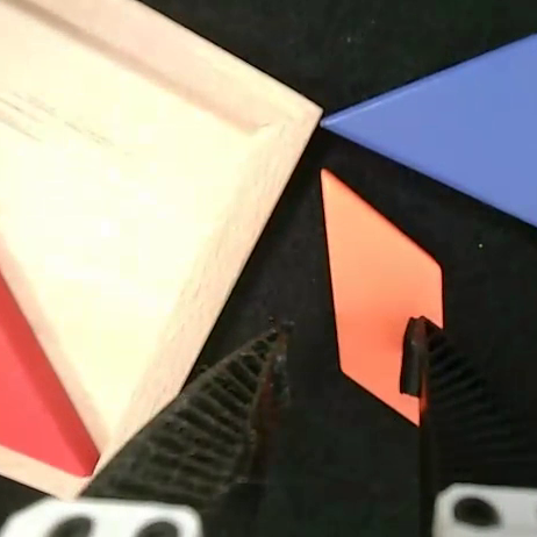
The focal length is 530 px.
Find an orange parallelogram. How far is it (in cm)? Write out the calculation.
Pixel: (378, 285)
Endpoints: (333, 301), (442, 290)
Apparent size = sqrt((442 - 333)^2 + (301 - 290)^2) = 110 px
Real size: about 2.6 cm
Distance = focal length * real size / apparent size = 530 * 2.6 / 110 = 12.5 cm
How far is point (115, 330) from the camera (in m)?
0.133
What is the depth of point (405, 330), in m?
0.127
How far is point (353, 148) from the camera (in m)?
0.121
